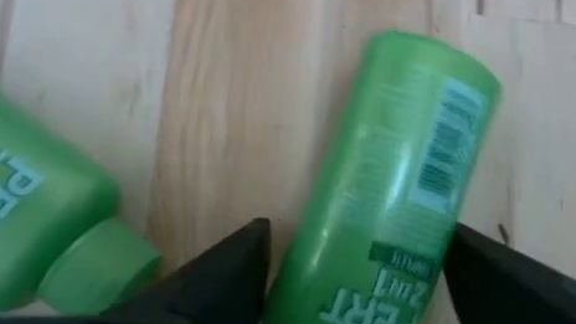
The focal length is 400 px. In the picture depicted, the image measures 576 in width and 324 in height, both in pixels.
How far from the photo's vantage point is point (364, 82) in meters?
0.094

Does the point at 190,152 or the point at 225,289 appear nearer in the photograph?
the point at 225,289

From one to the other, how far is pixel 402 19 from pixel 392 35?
33mm

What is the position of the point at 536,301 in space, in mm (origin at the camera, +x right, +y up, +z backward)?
(41, -23, -63)

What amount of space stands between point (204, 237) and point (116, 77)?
0.167 ft

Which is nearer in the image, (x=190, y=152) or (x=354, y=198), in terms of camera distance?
(x=354, y=198)

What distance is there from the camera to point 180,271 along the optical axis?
7.5 cm

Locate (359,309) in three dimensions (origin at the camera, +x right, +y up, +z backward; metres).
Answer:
(0.015, -0.030, -0.082)

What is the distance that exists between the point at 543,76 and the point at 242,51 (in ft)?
0.304

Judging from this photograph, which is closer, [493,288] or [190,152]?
[493,288]

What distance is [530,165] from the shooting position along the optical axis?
0.380 feet

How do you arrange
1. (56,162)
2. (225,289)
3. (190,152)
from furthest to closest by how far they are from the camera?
(190,152)
(56,162)
(225,289)

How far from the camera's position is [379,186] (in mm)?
84

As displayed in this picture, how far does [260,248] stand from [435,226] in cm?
3.9

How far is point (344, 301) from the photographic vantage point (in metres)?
0.082

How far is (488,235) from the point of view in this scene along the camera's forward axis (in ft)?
0.370

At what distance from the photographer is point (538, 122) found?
11.8 cm

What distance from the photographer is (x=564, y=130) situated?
4.64 inches

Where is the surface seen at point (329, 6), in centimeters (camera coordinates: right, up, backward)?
(1.3, 4.7, -12.1)

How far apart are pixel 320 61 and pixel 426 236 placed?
60 millimetres

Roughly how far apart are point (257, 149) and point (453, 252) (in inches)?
2.29

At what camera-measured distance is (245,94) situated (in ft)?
0.382

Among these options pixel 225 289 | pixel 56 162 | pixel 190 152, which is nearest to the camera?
pixel 225 289
